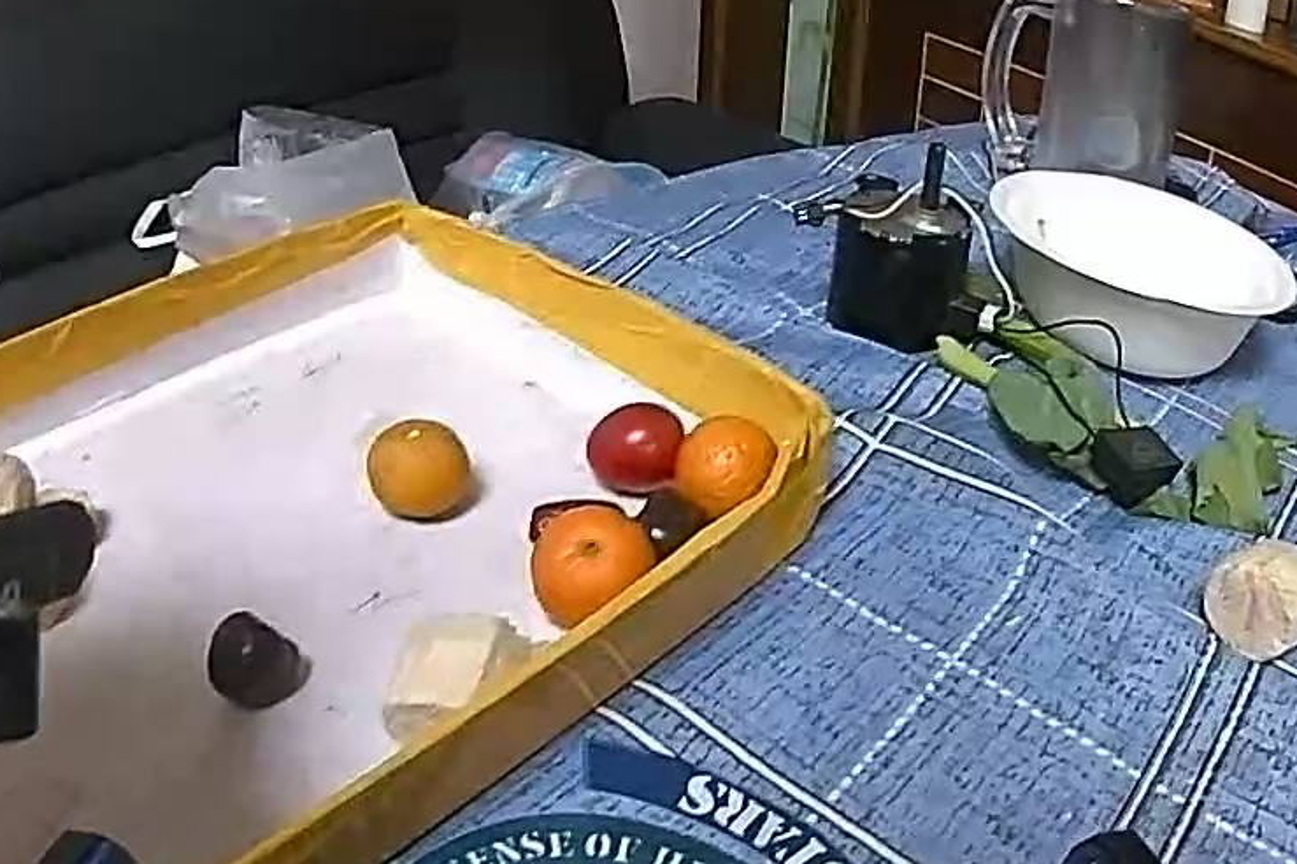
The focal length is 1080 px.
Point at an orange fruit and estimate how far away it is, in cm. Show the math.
Pixel: (583, 561)
Edge pixels: (536, 593), (636, 521)
Size in pixels = √((636 − 536)² + (593 − 521)²) = 123 px
True size ≈ 3.4 cm
Distance = focal length × true size ÷ size in pixels = 1080 × 3.4 ÷ 123 = 29.9 cm
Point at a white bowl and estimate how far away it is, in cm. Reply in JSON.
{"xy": [1187, 315], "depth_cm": 39.0}
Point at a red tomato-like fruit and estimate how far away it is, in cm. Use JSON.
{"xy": [630, 450], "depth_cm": 34.0}
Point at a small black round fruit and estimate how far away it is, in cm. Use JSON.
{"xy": [251, 664], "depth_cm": 27.2}
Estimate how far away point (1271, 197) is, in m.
0.803
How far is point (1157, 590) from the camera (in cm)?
32.1
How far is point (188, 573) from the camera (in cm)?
31.9
